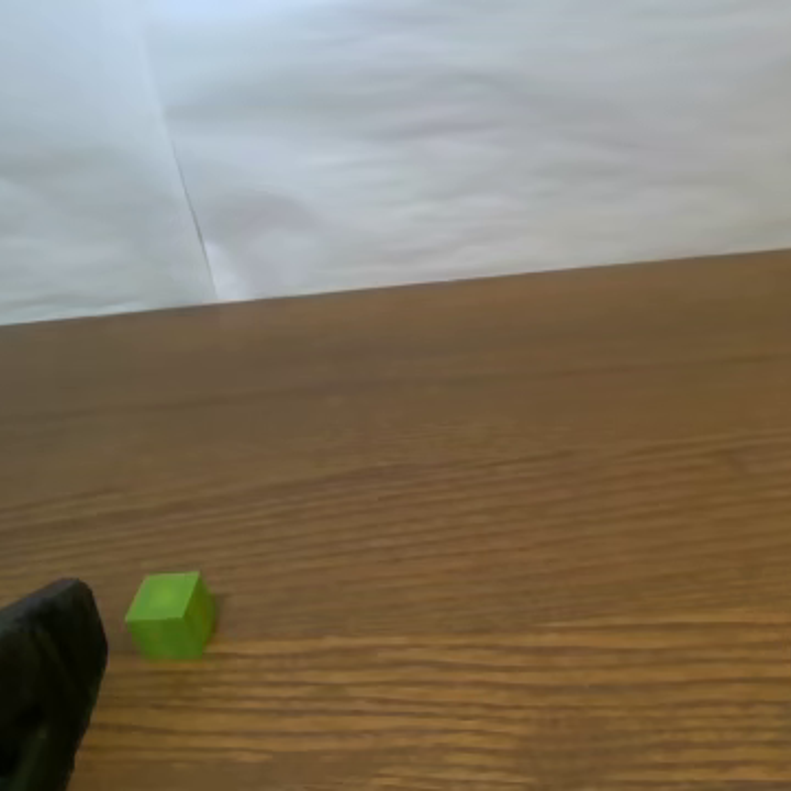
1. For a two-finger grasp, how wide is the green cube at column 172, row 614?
3.9 centimetres
